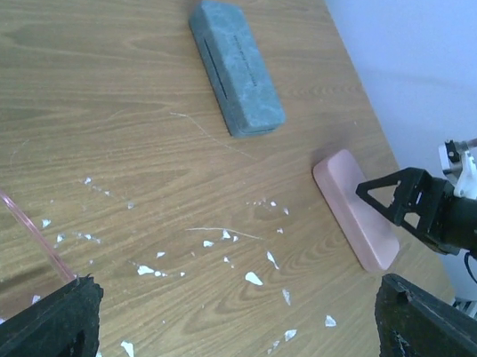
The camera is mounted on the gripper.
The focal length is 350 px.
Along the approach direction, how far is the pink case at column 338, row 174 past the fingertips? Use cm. 33
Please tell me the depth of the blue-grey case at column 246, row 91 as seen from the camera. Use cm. 38
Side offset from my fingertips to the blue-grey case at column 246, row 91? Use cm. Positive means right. 1
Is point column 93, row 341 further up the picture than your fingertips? no
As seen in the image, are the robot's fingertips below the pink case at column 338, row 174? yes
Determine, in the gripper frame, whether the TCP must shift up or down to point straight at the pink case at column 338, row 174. down
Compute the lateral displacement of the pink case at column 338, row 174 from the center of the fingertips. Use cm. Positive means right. 13
